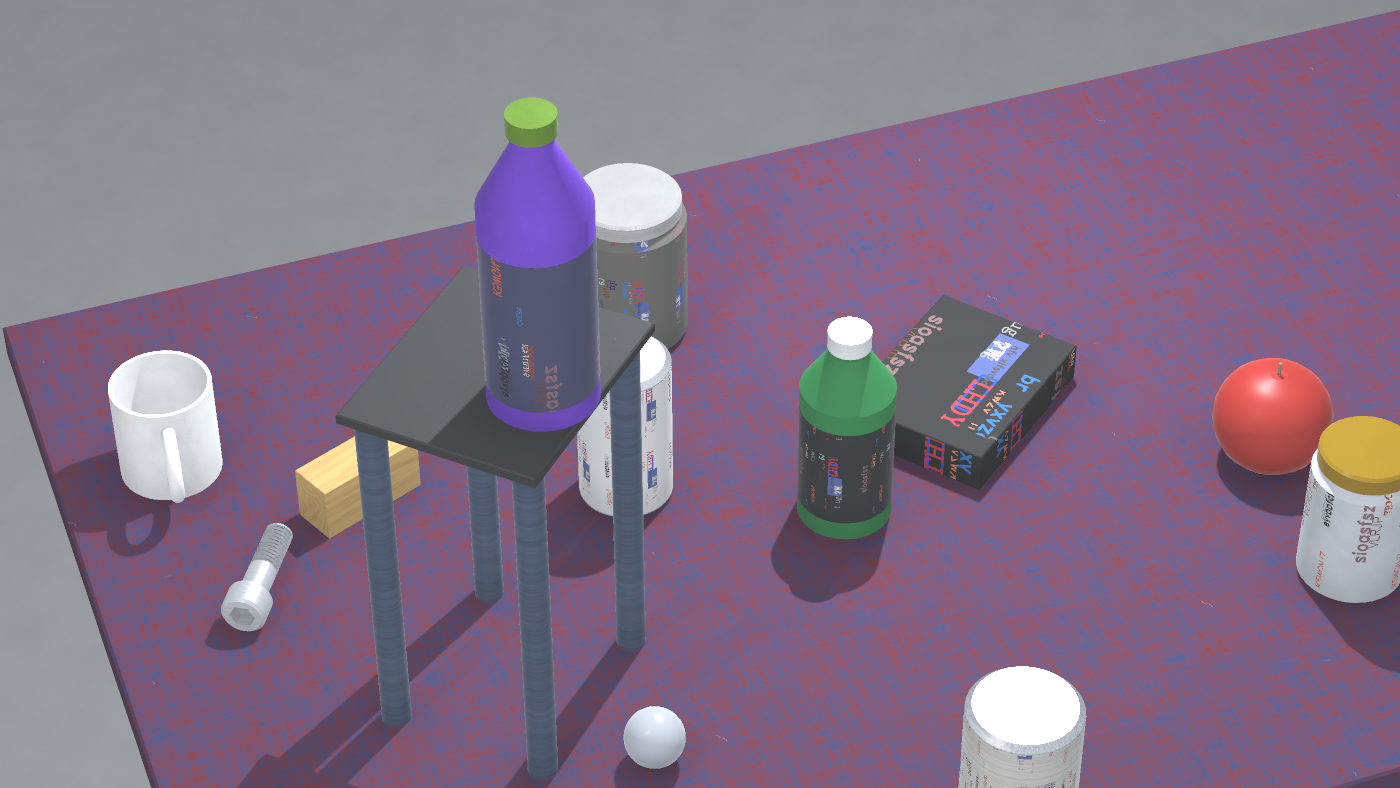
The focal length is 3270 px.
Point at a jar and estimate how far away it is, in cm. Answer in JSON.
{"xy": [642, 246], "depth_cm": 233.9}
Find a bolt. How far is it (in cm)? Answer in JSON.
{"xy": [257, 582], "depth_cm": 219.8}
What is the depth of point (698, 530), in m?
2.271
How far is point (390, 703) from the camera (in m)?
2.117
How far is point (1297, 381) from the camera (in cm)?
227.3
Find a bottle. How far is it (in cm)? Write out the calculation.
Position in the image: (846, 436)
Opposite edges: (798, 426), (894, 429)
Size in pixels = sqrt((894 - 798)**2 + (429 - 426)**2) = 96 px
Real size ~ 6.5 cm
Distance from the camera = focal length * real size / size in pixels = 3270 * 6.5 / 96 = 221.4 cm
